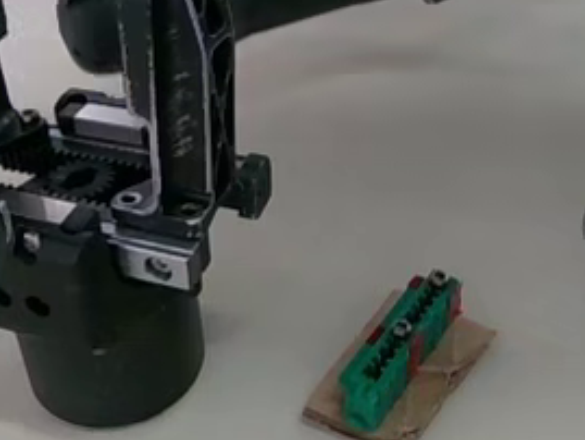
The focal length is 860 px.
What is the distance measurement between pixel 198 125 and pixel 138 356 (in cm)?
6.3

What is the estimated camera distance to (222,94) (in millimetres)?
173

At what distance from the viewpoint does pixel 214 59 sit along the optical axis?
168mm

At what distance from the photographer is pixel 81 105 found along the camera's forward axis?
211 mm

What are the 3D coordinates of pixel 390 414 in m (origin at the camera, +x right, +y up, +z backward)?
(0.023, -0.047, -0.214)

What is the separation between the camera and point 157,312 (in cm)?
19.8

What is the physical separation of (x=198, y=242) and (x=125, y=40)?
0.044 metres

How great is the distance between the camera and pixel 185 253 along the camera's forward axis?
173 millimetres

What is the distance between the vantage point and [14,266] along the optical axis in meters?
0.174

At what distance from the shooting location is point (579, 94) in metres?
0.331

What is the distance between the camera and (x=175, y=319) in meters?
0.206

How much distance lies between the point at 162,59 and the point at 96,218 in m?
0.039

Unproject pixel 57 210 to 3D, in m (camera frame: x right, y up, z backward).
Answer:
(-0.049, 0.002, -0.177)

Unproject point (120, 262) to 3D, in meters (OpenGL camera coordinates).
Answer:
(-0.036, -0.009, -0.177)

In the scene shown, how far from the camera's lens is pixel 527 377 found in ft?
0.745
